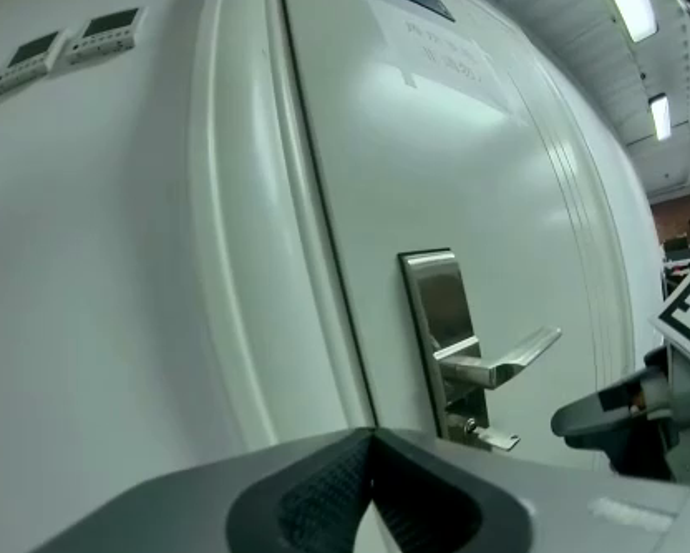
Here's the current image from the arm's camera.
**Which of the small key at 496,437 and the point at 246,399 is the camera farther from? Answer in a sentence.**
The more distant is the small key at 496,437.

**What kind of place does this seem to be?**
It is an indoor space with pale walls, a closed door and strip lights on the ceiling.

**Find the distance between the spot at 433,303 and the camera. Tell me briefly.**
Roughly 22.5 cm.

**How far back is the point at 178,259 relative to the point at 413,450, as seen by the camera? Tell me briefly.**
9.4 cm.

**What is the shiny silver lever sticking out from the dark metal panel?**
A door handle

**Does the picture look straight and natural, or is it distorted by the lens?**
It is distorted, with straight edges bending into curves as if seen through a wide-angle lens.

